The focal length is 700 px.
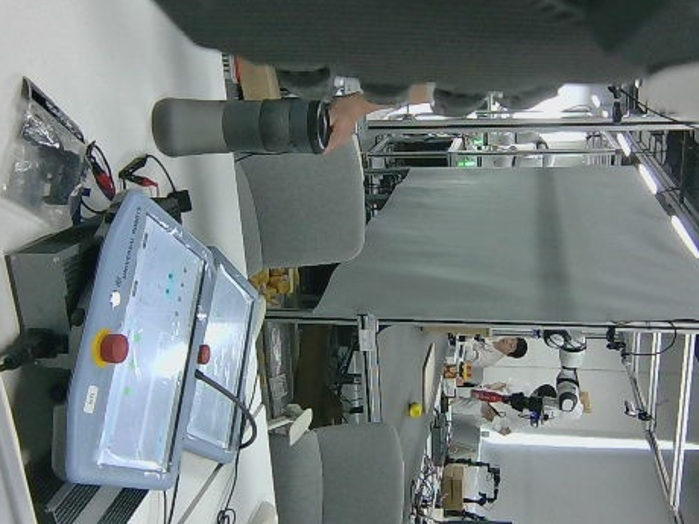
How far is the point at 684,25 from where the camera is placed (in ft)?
0.240

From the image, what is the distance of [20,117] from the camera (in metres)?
0.712

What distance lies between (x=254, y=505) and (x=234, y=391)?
357mm

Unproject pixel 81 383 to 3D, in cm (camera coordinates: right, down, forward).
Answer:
(-24.7, 11.2, 66.5)

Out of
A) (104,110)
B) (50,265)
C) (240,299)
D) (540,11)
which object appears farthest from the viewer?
(240,299)

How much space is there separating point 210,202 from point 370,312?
4.993ft

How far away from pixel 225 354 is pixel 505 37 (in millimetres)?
997

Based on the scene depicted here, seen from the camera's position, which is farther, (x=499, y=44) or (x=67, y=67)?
(x=67, y=67)

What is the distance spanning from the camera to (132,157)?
35.10 inches

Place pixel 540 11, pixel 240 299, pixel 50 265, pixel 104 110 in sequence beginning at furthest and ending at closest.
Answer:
pixel 240 299, pixel 104 110, pixel 50 265, pixel 540 11

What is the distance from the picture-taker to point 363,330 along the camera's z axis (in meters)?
2.256

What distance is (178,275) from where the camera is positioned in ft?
2.756

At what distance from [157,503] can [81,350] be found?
383 mm

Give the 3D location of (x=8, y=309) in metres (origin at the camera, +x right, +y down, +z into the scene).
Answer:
(-0.318, 0.044, 0.677)

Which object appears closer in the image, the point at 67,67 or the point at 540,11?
the point at 540,11

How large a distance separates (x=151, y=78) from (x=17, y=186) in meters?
0.282

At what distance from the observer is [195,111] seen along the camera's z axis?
37.37 inches

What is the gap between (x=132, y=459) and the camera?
2.458ft

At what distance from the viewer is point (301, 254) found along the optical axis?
1.552 m

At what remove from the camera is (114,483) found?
0.718 meters

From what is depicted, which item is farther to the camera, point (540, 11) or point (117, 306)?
point (117, 306)

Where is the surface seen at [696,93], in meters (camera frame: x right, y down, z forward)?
(0.047, -0.023, 0.092)

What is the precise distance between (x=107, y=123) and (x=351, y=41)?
32.22 inches
